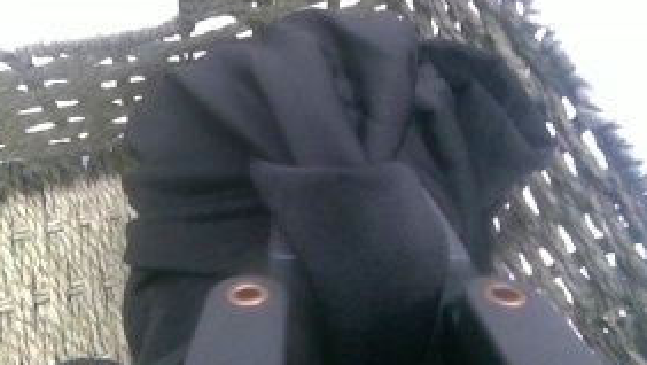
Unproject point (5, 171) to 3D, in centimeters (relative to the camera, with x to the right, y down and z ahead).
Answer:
(-13.2, -0.5, 19.9)

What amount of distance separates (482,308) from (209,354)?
3.8cm

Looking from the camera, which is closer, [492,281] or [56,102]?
[492,281]

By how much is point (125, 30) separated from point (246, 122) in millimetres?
99

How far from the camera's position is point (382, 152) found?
0.298 feet

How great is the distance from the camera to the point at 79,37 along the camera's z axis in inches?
6.29

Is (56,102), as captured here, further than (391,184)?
Yes

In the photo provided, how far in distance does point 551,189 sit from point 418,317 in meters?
0.084

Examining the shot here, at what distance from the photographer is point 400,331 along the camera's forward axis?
3.08 inches

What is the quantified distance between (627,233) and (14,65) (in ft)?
0.604

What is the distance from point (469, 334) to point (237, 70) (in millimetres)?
60

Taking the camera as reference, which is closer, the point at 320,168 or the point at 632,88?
the point at 320,168

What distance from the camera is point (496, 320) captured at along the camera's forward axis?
68mm

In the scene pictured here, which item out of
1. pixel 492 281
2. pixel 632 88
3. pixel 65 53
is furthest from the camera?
pixel 632 88

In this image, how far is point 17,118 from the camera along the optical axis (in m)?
0.177

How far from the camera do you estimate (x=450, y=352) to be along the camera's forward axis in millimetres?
77

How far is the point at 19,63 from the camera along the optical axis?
0.513 feet

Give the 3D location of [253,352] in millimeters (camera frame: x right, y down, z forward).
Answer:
(-9, 21, 61)

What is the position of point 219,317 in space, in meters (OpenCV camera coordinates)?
(-0.014, 0.018, 0.067)

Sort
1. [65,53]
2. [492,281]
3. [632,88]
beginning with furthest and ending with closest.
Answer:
[632,88]
[65,53]
[492,281]

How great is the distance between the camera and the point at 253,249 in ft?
0.300

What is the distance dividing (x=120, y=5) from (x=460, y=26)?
0.615 feet

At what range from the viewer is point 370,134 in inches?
3.60
